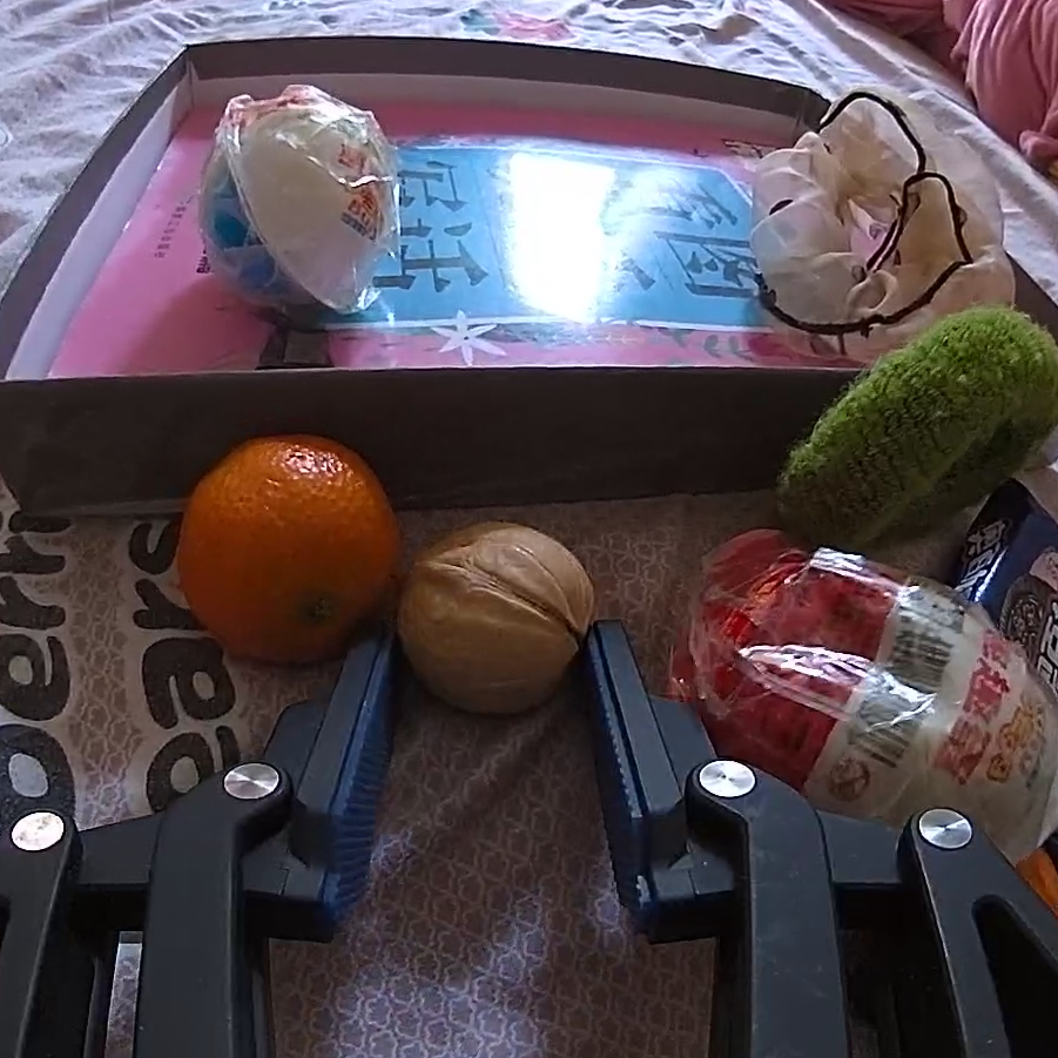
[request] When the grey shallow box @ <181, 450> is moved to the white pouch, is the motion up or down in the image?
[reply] up
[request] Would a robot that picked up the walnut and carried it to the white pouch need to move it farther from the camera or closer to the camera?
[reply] farther
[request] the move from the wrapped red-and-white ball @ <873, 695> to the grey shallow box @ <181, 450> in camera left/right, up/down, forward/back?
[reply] left 110 millimeters, up 34 millimeters and forward 41 millimeters
